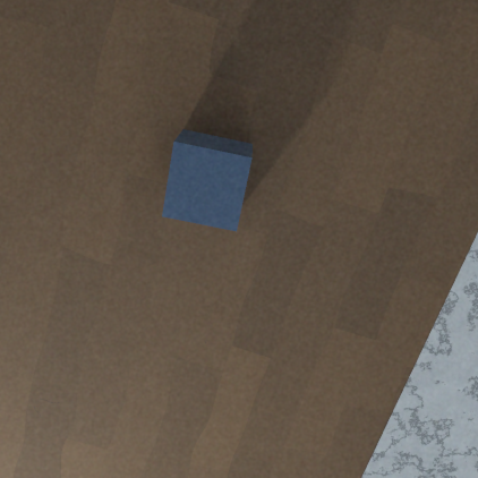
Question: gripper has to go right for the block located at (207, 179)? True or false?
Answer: false

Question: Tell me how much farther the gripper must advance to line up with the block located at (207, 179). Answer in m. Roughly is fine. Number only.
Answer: 0.21

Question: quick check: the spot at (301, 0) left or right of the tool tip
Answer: right

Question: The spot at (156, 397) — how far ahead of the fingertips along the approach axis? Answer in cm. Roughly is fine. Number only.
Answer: 24

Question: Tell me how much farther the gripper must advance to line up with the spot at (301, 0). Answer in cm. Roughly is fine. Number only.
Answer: 25

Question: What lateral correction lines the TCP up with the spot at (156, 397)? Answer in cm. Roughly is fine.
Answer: left: 6

